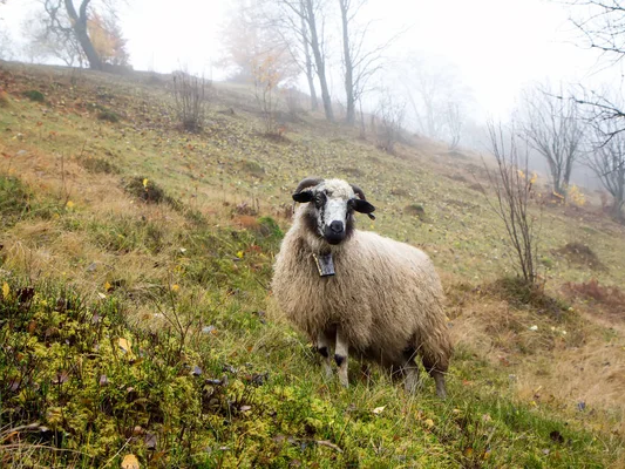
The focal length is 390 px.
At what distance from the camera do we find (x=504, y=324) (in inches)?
328

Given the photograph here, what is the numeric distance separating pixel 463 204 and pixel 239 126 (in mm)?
12571

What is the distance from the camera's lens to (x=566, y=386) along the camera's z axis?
20.4ft

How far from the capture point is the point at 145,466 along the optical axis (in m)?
1.57

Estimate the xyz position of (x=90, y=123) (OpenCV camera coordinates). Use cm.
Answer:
(-831, -416, 1450)

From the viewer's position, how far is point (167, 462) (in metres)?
1.62

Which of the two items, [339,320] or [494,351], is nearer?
[339,320]

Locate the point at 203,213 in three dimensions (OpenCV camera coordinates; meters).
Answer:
(-2.30, -0.43, 8.16)

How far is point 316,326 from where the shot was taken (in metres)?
3.99

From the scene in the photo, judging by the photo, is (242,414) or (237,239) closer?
(242,414)

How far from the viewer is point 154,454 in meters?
1.62

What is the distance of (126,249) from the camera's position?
219 inches

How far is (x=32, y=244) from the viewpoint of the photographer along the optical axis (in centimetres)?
448

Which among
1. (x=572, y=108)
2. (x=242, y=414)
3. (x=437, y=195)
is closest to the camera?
(x=242, y=414)

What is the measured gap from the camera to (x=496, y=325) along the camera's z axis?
8.20 meters

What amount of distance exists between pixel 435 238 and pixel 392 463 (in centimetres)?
1251

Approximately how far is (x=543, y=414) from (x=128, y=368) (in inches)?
181

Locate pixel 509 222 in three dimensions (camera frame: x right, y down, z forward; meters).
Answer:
(9.12, -0.57, 18.21)

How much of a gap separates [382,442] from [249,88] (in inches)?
1657

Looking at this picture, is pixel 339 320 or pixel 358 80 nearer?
pixel 339 320

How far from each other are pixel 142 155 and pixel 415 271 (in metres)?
11.0

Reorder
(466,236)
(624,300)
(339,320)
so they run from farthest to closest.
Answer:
1. (466,236)
2. (624,300)
3. (339,320)

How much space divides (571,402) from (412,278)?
3127mm
